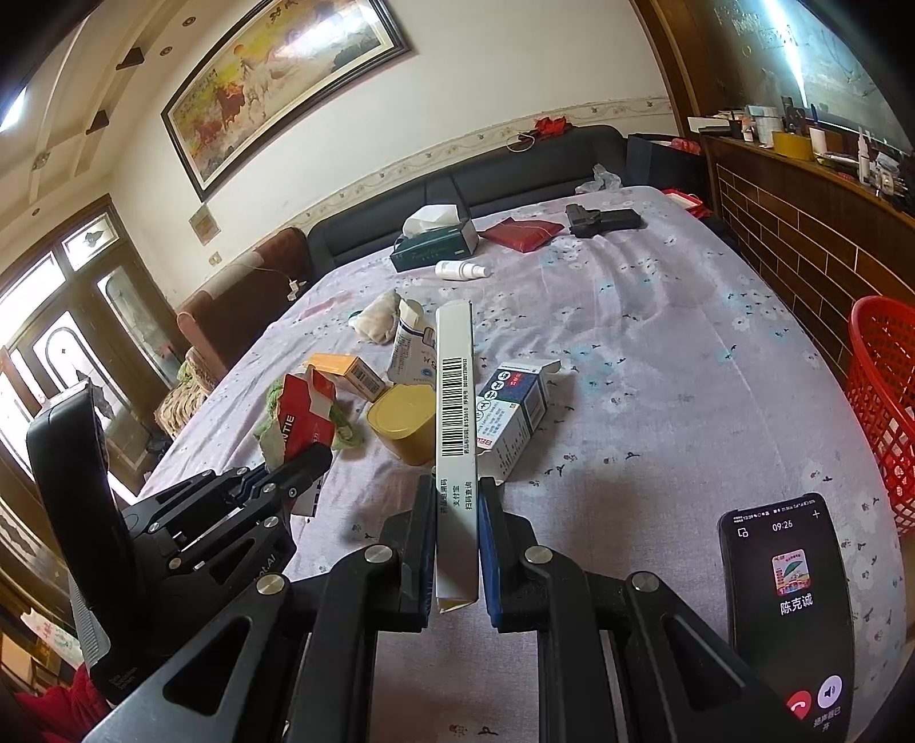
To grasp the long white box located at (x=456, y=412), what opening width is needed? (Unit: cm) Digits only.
1.4
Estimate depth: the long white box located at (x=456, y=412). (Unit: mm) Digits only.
122
